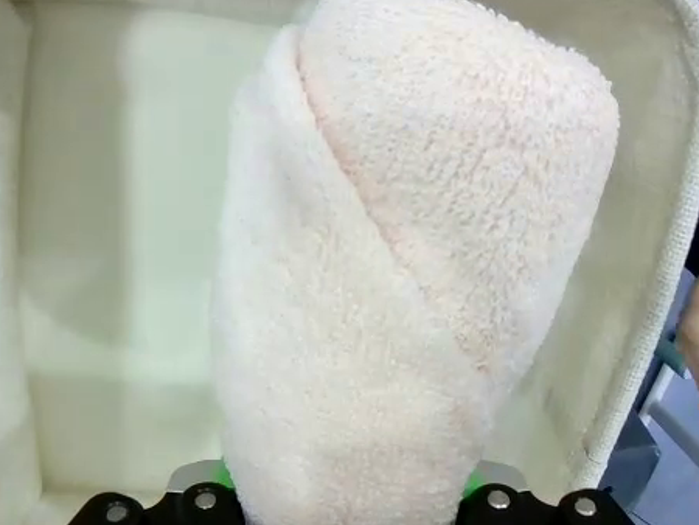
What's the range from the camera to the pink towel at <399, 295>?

0.082 m

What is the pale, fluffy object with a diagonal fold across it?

It is a folded or rolled towel.

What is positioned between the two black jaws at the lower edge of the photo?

A pale, folded towel

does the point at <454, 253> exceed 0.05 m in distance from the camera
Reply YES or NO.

YES

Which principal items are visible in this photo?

A towel, a fabric-lined bin and gripper jaws

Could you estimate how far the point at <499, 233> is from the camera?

0.080 m

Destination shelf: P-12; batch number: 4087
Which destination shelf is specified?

P-12

